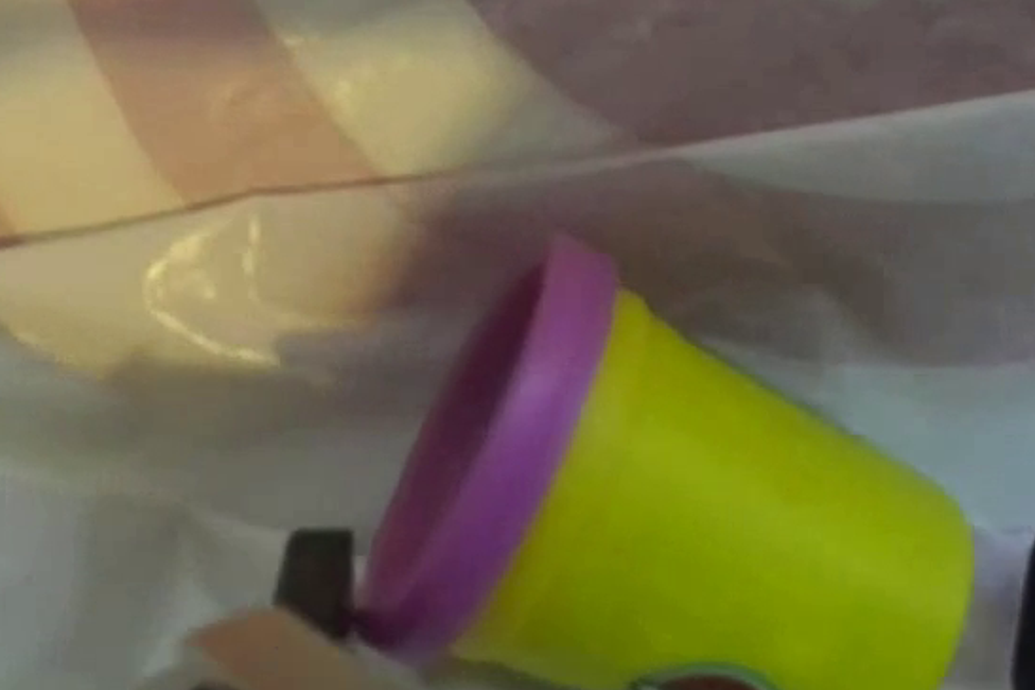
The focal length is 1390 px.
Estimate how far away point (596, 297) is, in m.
0.14
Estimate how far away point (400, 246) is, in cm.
17.5
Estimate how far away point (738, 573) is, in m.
0.14
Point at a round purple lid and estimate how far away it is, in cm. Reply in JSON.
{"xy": [492, 439], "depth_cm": 12.9}
